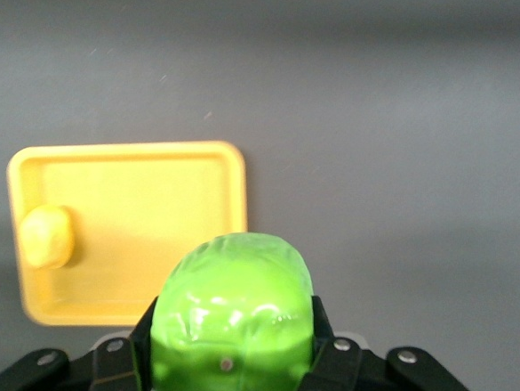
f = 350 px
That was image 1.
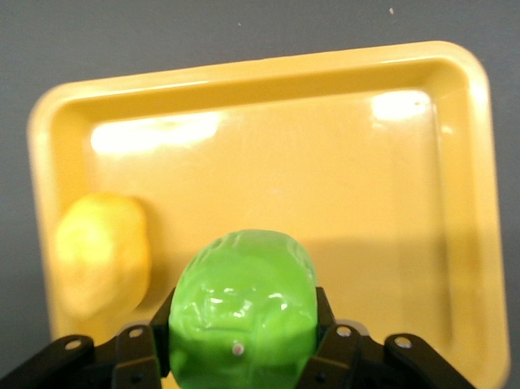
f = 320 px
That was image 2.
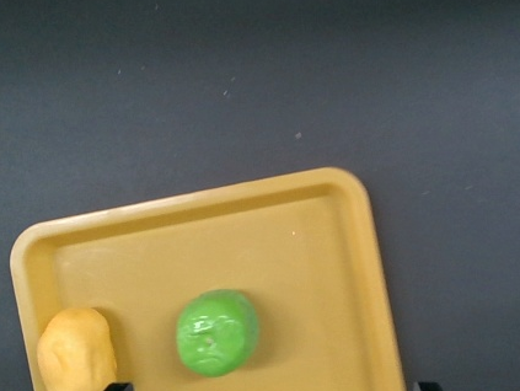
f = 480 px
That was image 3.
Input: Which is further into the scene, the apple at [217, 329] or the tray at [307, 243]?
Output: The tray
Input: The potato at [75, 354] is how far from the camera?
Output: 399 mm
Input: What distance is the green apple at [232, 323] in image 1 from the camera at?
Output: 119 mm
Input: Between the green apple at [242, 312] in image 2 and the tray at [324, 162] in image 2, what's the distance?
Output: 157 mm
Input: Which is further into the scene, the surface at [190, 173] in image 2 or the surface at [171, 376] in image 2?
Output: The surface at [190, 173] in image 2
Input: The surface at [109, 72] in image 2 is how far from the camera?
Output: 253 mm
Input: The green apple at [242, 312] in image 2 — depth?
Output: 119 mm
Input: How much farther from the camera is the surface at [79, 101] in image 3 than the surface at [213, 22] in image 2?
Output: 227 mm
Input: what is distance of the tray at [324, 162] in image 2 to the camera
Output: 248 mm
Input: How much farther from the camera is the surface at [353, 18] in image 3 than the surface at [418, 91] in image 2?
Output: 221 mm
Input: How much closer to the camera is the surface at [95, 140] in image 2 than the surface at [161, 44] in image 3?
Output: 223 mm
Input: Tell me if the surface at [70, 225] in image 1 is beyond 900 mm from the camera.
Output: No
